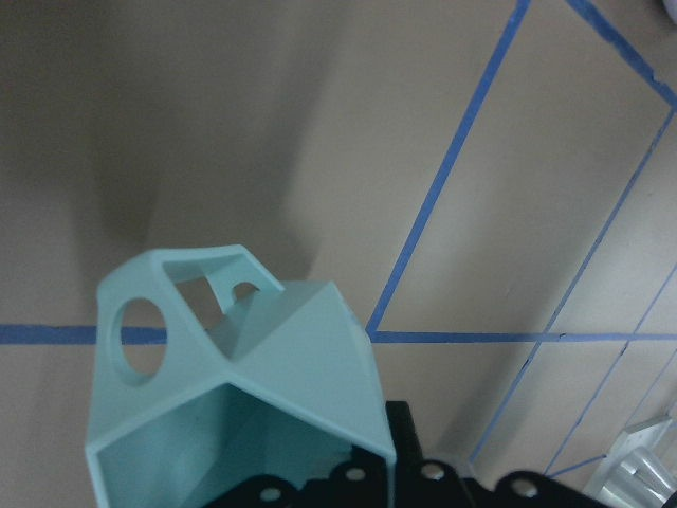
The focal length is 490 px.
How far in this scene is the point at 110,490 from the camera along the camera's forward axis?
0.396ft

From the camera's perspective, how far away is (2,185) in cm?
17.0

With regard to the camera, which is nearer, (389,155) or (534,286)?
(389,155)

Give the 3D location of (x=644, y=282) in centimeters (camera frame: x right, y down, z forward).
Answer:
(35.5, 3.0, 57.2)

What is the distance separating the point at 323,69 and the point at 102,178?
10.3 cm

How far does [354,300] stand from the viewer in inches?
11.89

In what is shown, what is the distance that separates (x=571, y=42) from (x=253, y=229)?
9.01 inches

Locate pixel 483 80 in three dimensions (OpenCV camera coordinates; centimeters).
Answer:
(8.0, -9.8, 27.5)

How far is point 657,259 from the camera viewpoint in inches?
22.18

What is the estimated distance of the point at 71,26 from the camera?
15.9 cm

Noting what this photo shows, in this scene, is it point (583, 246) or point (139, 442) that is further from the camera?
point (583, 246)

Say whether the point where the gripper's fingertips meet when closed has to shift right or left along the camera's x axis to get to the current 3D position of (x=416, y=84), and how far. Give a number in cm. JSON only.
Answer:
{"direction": "right", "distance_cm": 2.6}

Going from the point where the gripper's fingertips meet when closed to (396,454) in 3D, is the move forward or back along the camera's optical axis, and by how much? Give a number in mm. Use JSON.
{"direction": "back", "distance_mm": 36}

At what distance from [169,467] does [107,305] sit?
53 millimetres

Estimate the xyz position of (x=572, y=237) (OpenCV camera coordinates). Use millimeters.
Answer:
(199, -16, 421)

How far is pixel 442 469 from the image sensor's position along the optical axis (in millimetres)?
114

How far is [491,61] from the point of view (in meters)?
0.27

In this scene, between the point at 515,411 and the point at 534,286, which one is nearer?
the point at 534,286

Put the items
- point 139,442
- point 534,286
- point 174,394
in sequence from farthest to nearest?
point 534,286
point 139,442
point 174,394

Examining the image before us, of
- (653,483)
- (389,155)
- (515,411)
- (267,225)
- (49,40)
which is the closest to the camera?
(49,40)

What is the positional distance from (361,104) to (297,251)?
0.08m

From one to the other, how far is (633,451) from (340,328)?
3.246ft

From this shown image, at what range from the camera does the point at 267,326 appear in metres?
0.15

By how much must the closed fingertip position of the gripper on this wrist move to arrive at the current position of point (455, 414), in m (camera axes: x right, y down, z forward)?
(0.093, 0.089, 0.293)

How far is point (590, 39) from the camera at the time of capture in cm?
31.0

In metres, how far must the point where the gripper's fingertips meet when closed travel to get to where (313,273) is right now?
0.12

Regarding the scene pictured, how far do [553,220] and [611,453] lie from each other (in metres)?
0.66
